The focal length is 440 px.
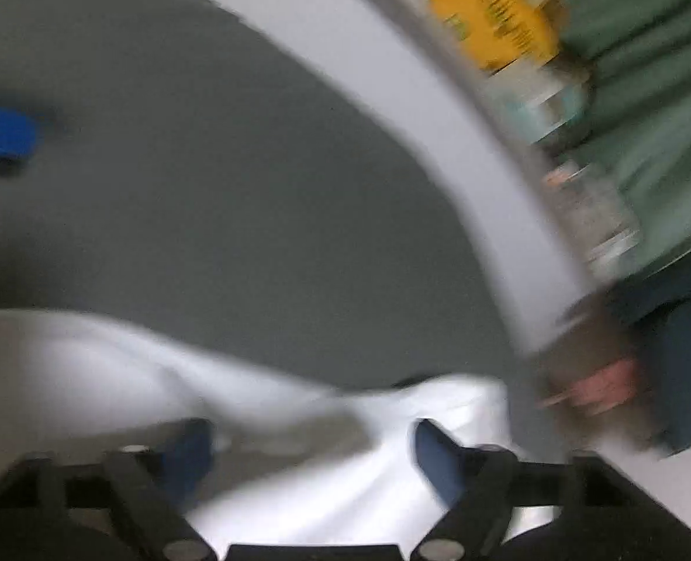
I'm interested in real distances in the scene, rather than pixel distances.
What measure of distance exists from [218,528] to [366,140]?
0.399 meters

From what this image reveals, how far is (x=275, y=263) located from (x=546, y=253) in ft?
3.113

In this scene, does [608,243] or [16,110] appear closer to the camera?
[16,110]

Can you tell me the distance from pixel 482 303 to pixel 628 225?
0.905 metres

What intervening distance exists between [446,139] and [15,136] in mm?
631

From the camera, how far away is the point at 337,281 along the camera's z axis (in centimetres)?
25.3

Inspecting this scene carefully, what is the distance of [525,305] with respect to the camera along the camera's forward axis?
3.955 feet

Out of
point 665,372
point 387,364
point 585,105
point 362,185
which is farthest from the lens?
point 585,105

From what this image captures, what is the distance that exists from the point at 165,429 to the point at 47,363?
0.043 m

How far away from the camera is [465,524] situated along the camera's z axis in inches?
2.45

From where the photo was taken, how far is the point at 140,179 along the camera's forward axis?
0.559 ft

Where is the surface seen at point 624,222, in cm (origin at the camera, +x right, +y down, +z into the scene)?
(78.8, -18.1, 103.9)

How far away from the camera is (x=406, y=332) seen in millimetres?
290

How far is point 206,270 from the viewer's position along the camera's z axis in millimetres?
175

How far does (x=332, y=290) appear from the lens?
24.3 centimetres

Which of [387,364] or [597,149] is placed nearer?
[387,364]

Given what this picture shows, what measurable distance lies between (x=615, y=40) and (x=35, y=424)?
68.62 inches

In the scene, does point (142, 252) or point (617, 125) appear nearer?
point (142, 252)

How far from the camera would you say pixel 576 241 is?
38.55 inches

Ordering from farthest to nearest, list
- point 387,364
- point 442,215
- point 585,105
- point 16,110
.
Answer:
point 585,105 > point 442,215 > point 387,364 > point 16,110

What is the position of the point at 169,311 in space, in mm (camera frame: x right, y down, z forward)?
(-64, 10, 149)

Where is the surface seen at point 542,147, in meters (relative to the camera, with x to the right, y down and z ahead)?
(0.568, -0.392, 1.124)

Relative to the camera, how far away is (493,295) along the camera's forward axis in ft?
1.745
